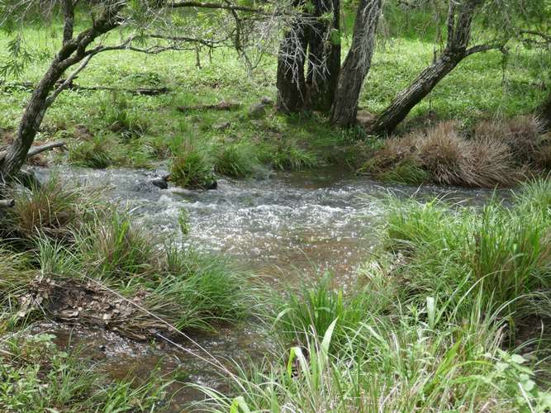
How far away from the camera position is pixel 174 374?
12.4 ft

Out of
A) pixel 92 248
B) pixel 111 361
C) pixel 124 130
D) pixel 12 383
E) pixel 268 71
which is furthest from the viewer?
pixel 268 71

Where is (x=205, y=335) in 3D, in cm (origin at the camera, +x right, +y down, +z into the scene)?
(-53, 98, 443)

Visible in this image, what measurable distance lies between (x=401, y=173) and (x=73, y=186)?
546cm

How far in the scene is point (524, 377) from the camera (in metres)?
2.34

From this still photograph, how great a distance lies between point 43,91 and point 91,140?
3.94 m

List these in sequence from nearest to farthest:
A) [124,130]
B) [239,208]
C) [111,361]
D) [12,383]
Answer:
[12,383] < [111,361] < [239,208] < [124,130]

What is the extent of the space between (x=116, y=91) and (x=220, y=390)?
922 centimetres

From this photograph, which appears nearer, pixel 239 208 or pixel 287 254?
pixel 287 254

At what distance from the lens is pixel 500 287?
13.2ft

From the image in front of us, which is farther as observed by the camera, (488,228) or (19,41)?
(19,41)

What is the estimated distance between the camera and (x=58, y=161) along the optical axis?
8.64 metres

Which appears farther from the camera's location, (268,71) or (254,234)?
(268,71)

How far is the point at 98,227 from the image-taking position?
5049 millimetres

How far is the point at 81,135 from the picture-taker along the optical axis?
9.51m

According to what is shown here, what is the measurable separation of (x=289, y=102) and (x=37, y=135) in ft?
16.2

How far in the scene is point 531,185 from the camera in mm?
7017

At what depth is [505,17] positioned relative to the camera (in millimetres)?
8351

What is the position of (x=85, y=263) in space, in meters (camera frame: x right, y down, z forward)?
(-1.52, 0.46, 4.69)

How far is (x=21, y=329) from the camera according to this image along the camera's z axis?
3829mm

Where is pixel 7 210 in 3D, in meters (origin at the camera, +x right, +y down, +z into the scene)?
(-2.37, 0.03, 5.17)

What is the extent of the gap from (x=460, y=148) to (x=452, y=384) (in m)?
7.40

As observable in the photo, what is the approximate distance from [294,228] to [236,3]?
2591 millimetres
